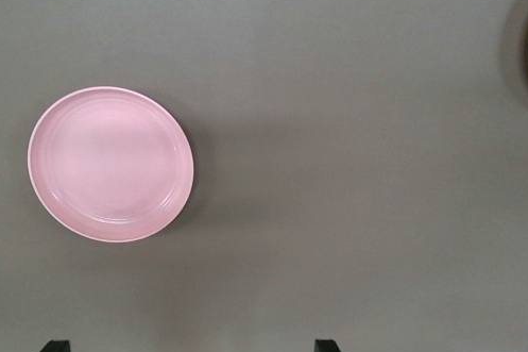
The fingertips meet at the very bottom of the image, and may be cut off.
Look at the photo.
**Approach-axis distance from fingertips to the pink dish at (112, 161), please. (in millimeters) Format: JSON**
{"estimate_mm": 357}

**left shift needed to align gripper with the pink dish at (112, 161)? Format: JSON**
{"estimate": true}

